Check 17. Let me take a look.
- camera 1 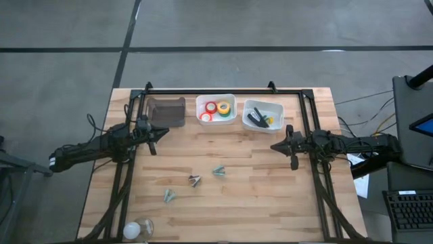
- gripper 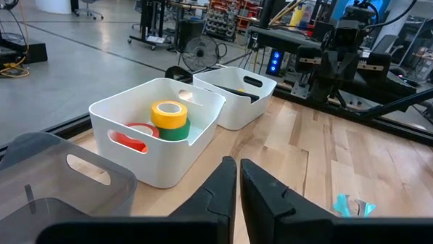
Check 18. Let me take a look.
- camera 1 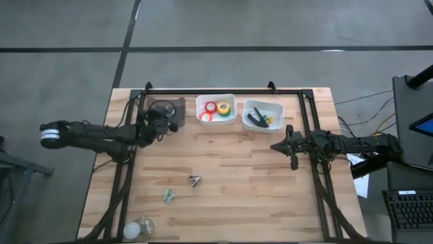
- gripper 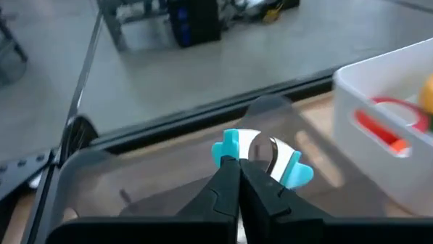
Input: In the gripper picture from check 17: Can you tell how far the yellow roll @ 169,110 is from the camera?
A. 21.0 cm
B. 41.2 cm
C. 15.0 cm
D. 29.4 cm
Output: B. 41.2 cm
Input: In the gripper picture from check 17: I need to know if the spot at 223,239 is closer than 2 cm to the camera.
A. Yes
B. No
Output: B. No
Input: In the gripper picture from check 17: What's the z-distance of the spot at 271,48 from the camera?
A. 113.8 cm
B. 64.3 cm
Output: A. 113.8 cm
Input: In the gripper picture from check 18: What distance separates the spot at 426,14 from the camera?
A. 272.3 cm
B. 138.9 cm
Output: A. 272.3 cm
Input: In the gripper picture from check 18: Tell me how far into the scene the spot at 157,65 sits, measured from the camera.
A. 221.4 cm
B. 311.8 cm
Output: A. 221.4 cm
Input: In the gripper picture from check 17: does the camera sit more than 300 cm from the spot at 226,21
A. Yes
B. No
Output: A. Yes
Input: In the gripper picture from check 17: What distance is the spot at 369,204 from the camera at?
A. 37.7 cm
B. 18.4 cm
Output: A. 37.7 cm
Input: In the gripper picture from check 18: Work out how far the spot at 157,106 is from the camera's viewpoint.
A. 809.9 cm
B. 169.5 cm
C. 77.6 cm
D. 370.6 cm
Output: B. 169.5 cm
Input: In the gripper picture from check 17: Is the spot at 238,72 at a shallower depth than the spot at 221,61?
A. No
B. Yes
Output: B. Yes
